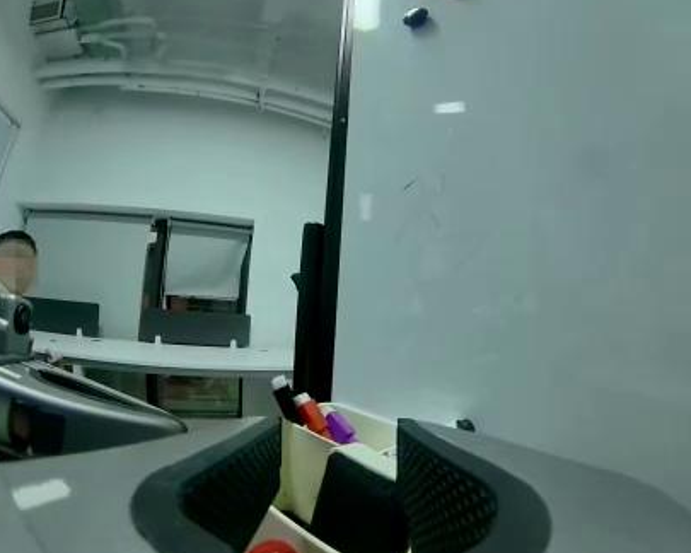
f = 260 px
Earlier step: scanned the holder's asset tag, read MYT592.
Q: Please tell me the depth of the surface at (565, 234) as seen from the camera. I need it in m.
A: 0.131 meters
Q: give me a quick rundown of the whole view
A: A gripper with dark textured pads is in the foreground, reaching toward a cream container with black, red and purple pens in it. A big glossy white panel with a black frame fills the right side. Behind on the left there's a long pale desk, windows, exposed ceiling pipes and part of a person at the edge.
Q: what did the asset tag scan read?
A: The asset tag read MYT592.
Q: What distance is the markers at (311, 420) from the camera at, in m?
A: 0.170 meters
Q: is the surface at (541, 388) nearer to camera compared to the surface at (435, 93)
(Y/N)
A: Y
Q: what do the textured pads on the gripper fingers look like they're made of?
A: They look like black rubber or a similar soft plastic.
Q: distance from camera to the spot at (357, 516), in m?
A: 0.093 meters
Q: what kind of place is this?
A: Indoor office or lab room
